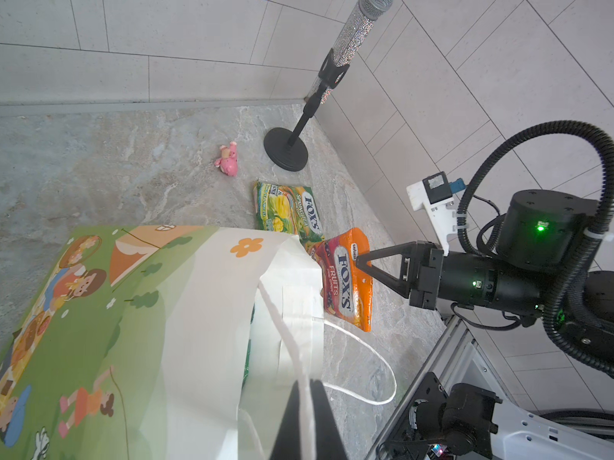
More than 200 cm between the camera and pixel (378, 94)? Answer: No
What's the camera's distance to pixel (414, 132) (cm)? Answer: 66.1 cm
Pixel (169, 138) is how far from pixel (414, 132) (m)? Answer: 0.563 m
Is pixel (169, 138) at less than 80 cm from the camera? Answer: Yes
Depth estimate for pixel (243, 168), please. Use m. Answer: 0.560 m
